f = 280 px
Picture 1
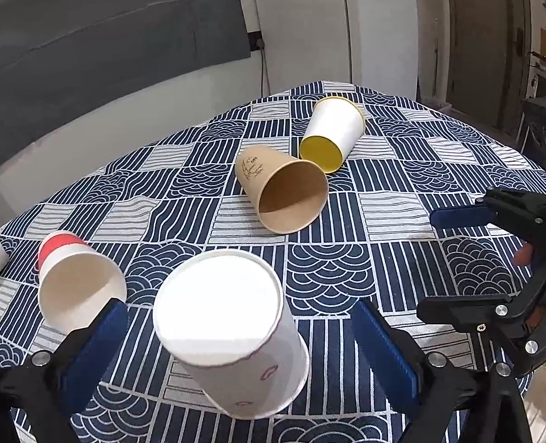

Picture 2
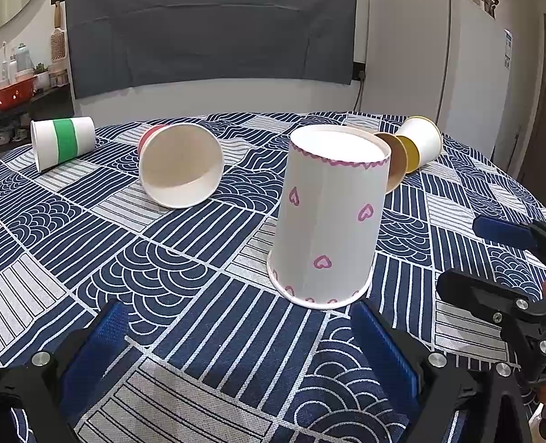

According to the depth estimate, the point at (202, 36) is 80 centimeters from the camera.
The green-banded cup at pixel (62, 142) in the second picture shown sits 27 centimeters from the camera.
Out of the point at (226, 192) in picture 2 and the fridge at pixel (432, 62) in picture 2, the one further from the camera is the fridge at pixel (432, 62) in picture 2.
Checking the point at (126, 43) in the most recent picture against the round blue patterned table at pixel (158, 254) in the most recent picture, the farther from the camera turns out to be the point at (126, 43) in the most recent picture.
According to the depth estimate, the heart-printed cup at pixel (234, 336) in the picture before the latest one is 9 centimeters from the camera.
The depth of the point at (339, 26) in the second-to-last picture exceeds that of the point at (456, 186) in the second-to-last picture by 42 centimeters.
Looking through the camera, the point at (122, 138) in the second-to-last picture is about 87 centimeters away.
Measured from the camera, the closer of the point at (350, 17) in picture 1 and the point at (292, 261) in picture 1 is the point at (292, 261) in picture 1.
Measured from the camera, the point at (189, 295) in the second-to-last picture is 10 centimeters away.
